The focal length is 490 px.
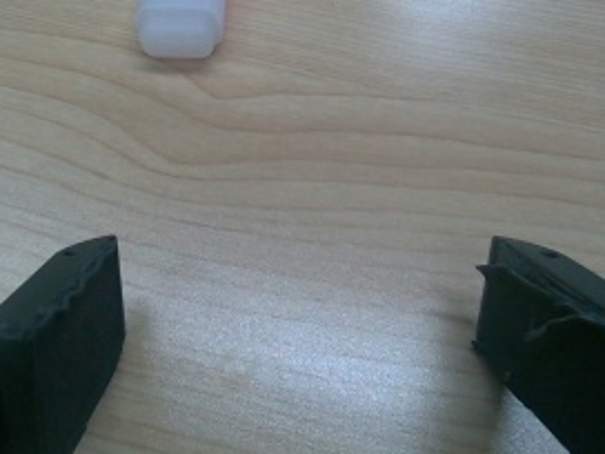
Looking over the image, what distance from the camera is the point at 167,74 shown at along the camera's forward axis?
0.461 ft

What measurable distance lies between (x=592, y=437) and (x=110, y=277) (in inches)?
2.96

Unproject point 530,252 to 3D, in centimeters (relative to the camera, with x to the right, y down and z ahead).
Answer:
(3.8, 0.4, 8.4)

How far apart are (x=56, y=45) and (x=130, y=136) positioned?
45 millimetres

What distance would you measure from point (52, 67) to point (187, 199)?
0.210ft

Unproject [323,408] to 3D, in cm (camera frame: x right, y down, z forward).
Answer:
(0.4, 3.6, 9.7)

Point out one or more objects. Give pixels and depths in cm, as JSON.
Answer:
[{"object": "marker", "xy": [179, 14], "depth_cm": 13.3}]

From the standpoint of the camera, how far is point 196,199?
120 mm

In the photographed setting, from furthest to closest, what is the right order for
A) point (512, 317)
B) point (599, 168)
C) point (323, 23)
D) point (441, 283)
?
point (323, 23) > point (599, 168) > point (441, 283) > point (512, 317)

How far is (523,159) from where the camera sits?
0.440ft

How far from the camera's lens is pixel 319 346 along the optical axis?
10.4 centimetres

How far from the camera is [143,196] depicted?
0.391ft

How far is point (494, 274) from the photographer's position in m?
0.09

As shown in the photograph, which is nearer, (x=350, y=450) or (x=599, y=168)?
(x=350, y=450)

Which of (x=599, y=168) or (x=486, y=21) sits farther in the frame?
(x=486, y=21)

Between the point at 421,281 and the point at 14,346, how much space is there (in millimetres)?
85

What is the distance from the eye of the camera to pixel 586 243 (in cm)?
12.2

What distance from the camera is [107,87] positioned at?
0.14m
